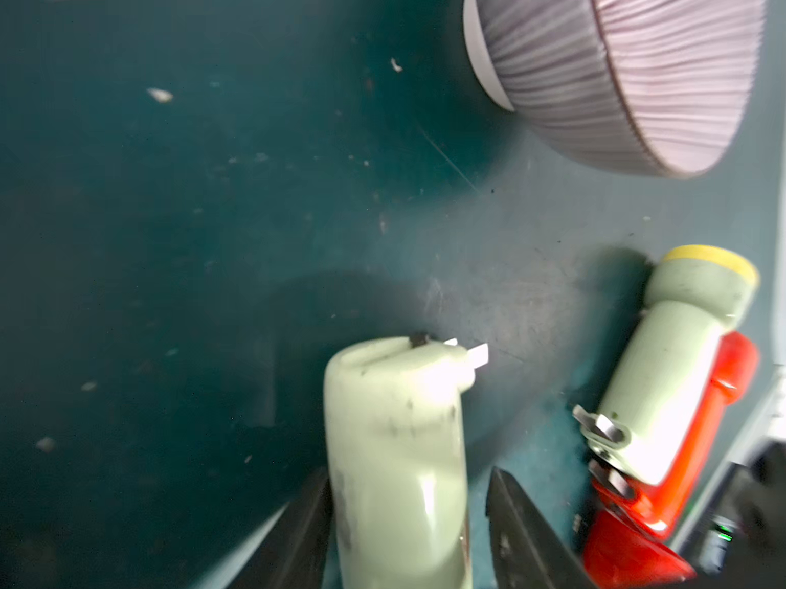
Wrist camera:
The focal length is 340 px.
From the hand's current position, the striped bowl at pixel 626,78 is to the right.
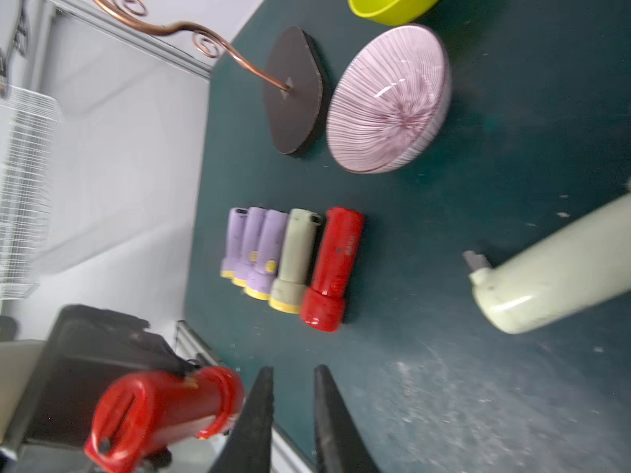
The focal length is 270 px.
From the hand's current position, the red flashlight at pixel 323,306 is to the right.
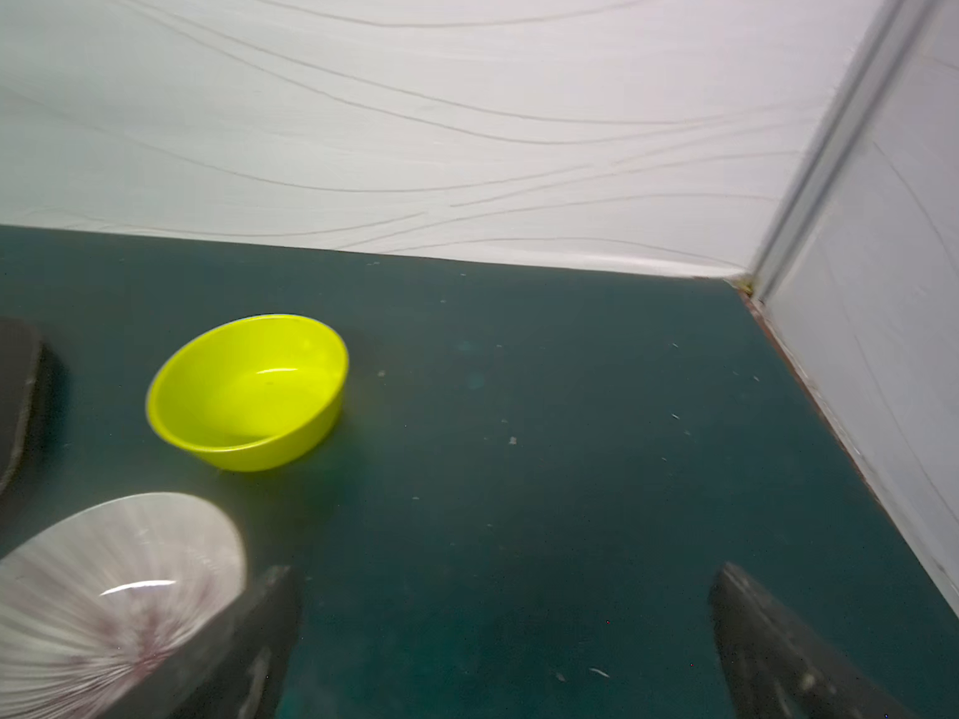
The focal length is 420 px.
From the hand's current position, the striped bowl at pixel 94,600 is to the left.
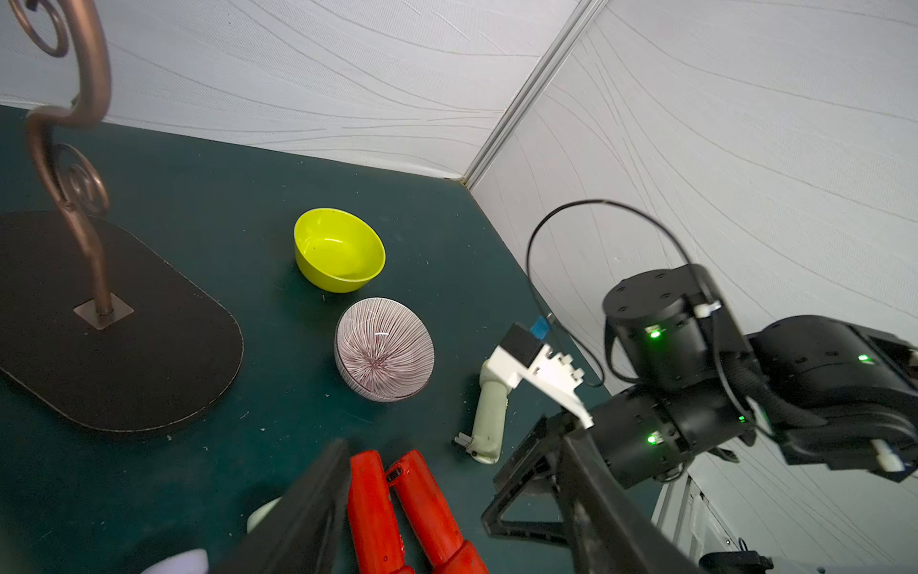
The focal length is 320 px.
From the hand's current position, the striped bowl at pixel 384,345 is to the left.
